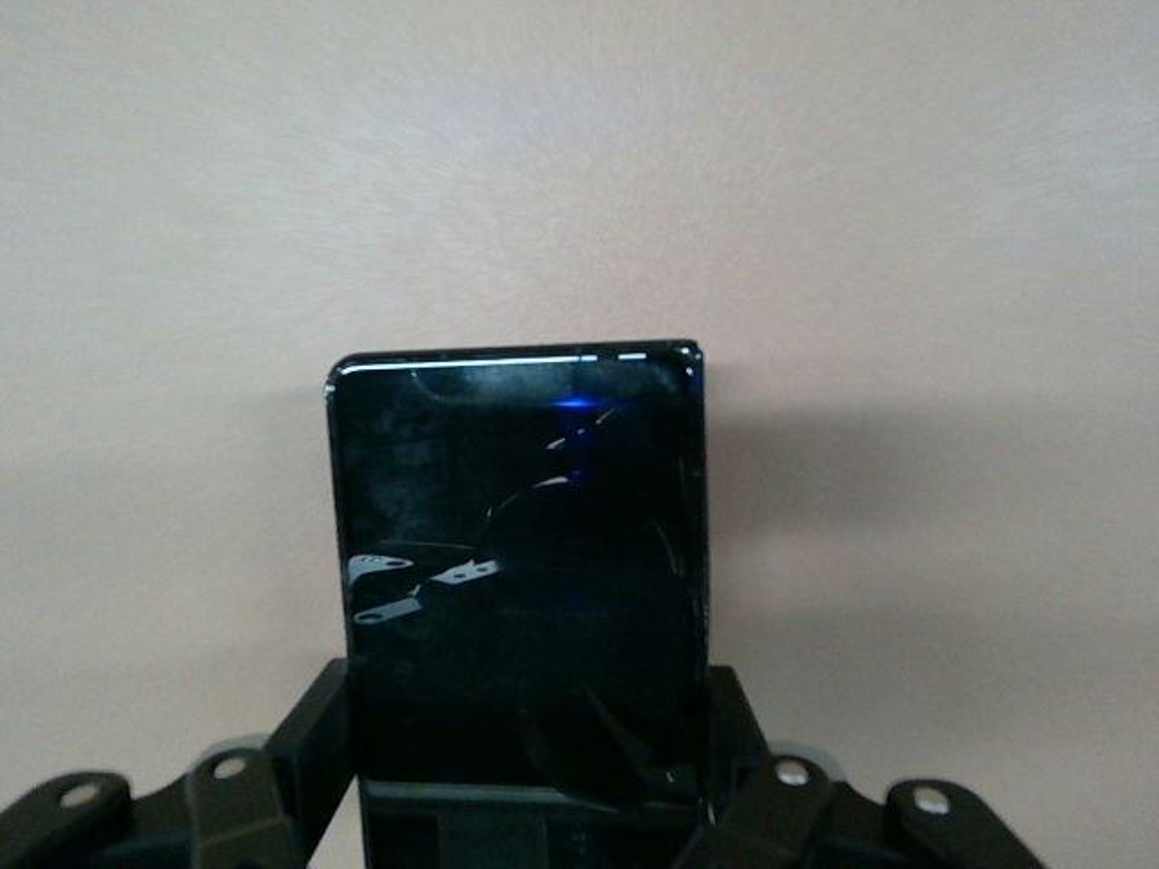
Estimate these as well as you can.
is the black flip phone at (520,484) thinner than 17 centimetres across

yes

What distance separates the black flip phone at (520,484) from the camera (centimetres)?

Roughly 14.0 centimetres.

